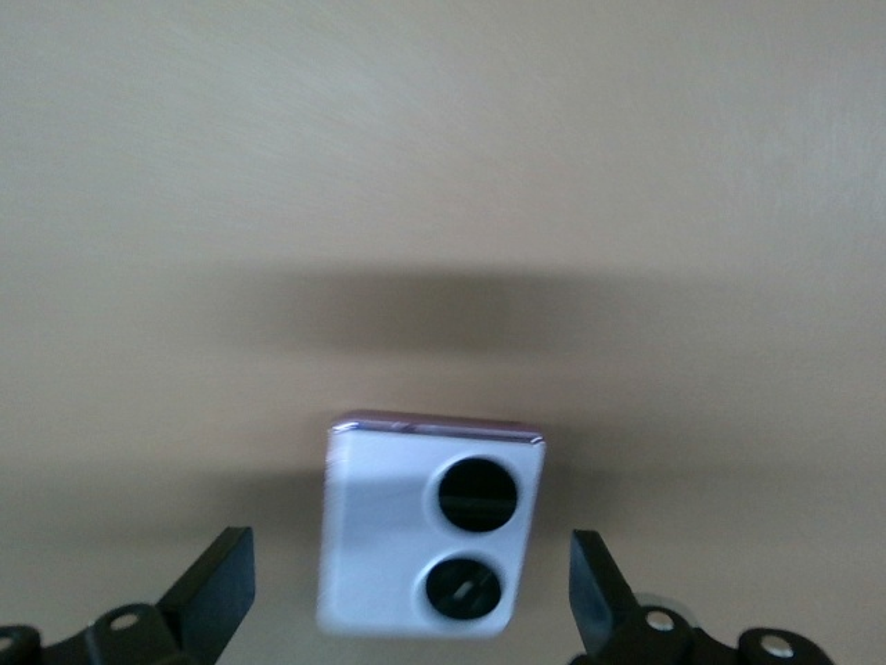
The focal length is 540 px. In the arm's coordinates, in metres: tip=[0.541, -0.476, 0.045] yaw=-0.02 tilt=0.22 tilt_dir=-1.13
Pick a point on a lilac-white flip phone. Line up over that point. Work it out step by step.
Lilac-white flip phone: pixel (429, 527)
Where the gripper would land: (410, 490)
Offset right in the picture ≈ 0.006 m
Offset up in the picture ≈ -0.015 m
Picture right, in the arm's axes = (cos(yaw), sin(yaw)) = (cos(-0.02), sin(-0.02)) = (1.000, -0.020)
Picture up, in the arm's axes = (-sin(yaw), cos(yaw)) = (0.020, 1.000)
Move = offset right * picture right + offset up * picture up = 0.006 * (1.000, -0.020) + (-0.015) * (0.020, 1.000) = (0.006, -0.015) m
Goal = tip + move = (0.541, -0.476) + (0.006, -0.015) = (0.547, -0.491) m
Distance to move = sqrt(0.006^2 + (-0.015)^2) = 0.016 m
Lined up before the move (within 0.02 m)? 0.016 < 0.02, so yes
